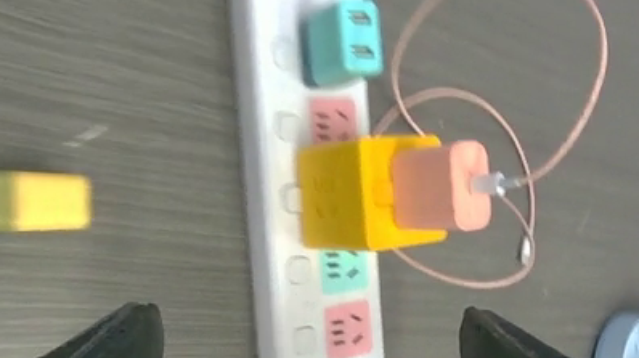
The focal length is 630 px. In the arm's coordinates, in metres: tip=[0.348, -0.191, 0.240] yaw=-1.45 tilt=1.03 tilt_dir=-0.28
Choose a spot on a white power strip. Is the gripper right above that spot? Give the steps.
White power strip: at (317, 299)
Where the gripper would land: (84, 294)
Offset right in the image ≈ 0.126 m
Offset up in the image ≈ -0.005 m
Image right, in the arm's axes = (cos(yaw), sin(yaw)) = (cos(-1.45), sin(-1.45)) = (0.121, -0.993)
Image up, in the arm's axes = (-sin(yaw), cos(yaw)) = (0.993, 0.121)
Move = offset right × image right + offset up × image up = 0.126 × (0.121, -0.993) + (-0.005) × (0.993, 0.121) = (0.010, -0.126) m
Target = tip + move = (0.348, -0.191) + (0.010, -0.126) = (0.358, -0.317) m
Length of the move = √(0.010² + (-0.126)²) = 0.126 m
Lined up (within 0.02 m)? 0.126 ≥ 0.02, so no
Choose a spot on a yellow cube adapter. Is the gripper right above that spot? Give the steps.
Yellow cube adapter: at (345, 180)
Where the gripper would land: (84, 294)
Offset right in the image ≈ 0.112 m
Offset up in the image ≈ 0.059 m
Image right, in the arm's axes = (cos(yaw), sin(yaw)) = (cos(-1.45), sin(-1.45)) = (0.121, -0.993)
Image up, in the arm's axes = (-sin(yaw), cos(yaw)) = (0.993, 0.121)
Move = offset right × image right + offset up × image up = 0.112 × (0.121, -0.993) + 0.059 × (0.993, 0.121) = (0.072, -0.104) m
Target = tip + move = (0.348, -0.191) + (0.072, -0.104) = (0.420, -0.295) m
Length of the move = √(0.072² + (-0.104)²) = 0.126 m
Lined up (within 0.02 m)? 0.126 ≥ 0.02, so no
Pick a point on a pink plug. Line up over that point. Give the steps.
Pink plug: at (435, 196)
Where the gripper would land: (84, 294)
Offset right in the image ≈ 0.134 m
Offset up in the image ≈ 0.048 m
Image right, in the arm's axes = (cos(yaw), sin(yaw)) = (cos(-1.45), sin(-1.45)) = (0.121, -0.993)
Image up, in the arm's axes = (-sin(yaw), cos(yaw)) = (0.993, 0.121)
Move = offset right × image right + offset up × image up = 0.134 × (0.121, -0.993) + 0.048 × (0.993, 0.121) = (0.064, -0.127) m
Target = tip + move = (0.348, -0.191) + (0.064, -0.127) = (0.412, -0.318) m
Length of the move = √(0.064² + (-0.127)²) = 0.142 m
Lined up already (within 0.02 m)? 0.142 ≥ 0.02, so no
